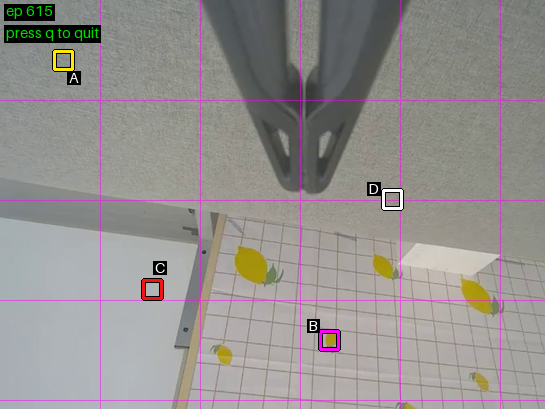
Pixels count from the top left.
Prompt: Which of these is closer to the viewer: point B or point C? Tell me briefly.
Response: Point B is closest.

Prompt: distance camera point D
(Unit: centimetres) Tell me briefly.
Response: 38.6 cm or so.

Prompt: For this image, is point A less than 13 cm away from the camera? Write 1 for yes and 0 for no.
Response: 0

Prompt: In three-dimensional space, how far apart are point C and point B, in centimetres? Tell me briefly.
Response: 49.5 cm

